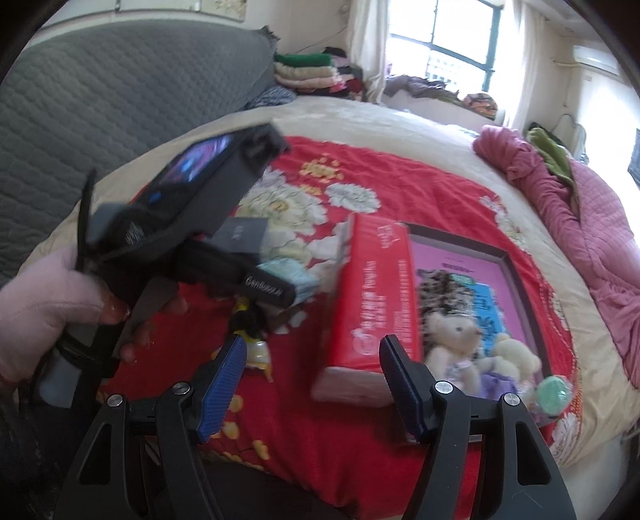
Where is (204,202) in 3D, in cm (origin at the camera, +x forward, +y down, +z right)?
(10.8, -3.5, -5.4)

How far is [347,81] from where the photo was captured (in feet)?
5.82

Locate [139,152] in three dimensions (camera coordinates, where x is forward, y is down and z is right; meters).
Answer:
(0.586, -0.401, -0.576)

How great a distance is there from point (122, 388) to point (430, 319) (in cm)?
31.9

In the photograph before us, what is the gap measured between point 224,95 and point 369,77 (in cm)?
172.4

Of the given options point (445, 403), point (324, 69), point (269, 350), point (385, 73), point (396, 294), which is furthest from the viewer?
point (385, 73)

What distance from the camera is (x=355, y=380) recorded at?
0.16 metres

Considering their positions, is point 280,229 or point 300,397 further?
point 280,229

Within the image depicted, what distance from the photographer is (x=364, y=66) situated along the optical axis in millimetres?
1800

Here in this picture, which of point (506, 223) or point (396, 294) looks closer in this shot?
point (396, 294)

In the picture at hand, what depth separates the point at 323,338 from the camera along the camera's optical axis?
0.19 m

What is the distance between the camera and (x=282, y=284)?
160 millimetres

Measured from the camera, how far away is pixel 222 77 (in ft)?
2.84

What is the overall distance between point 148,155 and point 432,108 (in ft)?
9.21

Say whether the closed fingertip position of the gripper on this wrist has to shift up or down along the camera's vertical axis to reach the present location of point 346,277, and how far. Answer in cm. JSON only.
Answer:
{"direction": "up", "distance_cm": 3.4}

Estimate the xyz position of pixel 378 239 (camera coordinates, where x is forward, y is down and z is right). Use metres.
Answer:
(0.236, -0.034, 0.062)

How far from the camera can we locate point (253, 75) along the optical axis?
3.639 ft

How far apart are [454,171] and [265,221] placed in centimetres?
69.6

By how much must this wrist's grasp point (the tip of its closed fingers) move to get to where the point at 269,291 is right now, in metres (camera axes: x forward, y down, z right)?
(0.024, -0.025, -0.030)

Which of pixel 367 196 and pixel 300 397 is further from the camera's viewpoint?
pixel 367 196

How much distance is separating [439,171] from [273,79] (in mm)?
1509

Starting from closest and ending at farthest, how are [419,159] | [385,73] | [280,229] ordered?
[280,229]
[419,159]
[385,73]

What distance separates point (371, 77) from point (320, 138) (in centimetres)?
198.3

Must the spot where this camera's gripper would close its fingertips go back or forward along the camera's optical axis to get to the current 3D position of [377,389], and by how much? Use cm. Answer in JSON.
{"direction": "forward", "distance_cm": 3.9}

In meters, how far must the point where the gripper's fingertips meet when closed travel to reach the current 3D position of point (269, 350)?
0.12

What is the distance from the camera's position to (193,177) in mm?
107

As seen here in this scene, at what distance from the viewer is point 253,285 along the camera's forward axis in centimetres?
14.3
